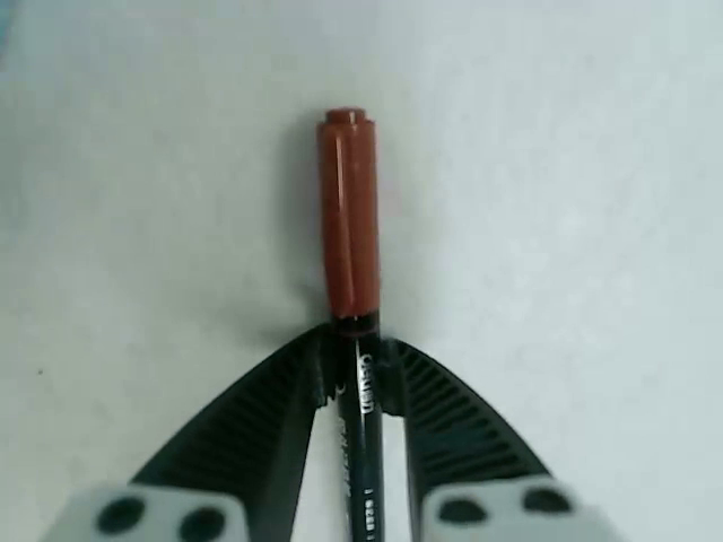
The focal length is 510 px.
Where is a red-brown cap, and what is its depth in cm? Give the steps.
Position in the image: (348, 220)
Opposite edges: (345, 108), (353, 317)
Apparent size = √((353 - 345)² + (317 - 108)²) = 209 px
True size ≈ 5.0 cm
Depth = focal length × true size / apparent size = 510 × 5.0 / 209 = 12.2 cm
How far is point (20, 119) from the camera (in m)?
0.12
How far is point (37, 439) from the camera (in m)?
0.14
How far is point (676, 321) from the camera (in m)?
0.15
